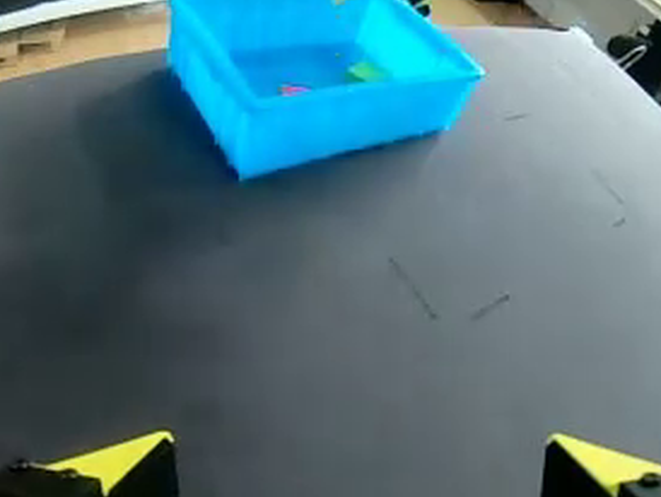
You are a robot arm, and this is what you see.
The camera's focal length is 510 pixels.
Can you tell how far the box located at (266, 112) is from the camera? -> 12.1 inches.
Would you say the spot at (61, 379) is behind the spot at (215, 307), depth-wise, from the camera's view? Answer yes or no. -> No.
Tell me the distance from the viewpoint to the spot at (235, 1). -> 15.7 inches.
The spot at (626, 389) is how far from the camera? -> 12.7 inches.
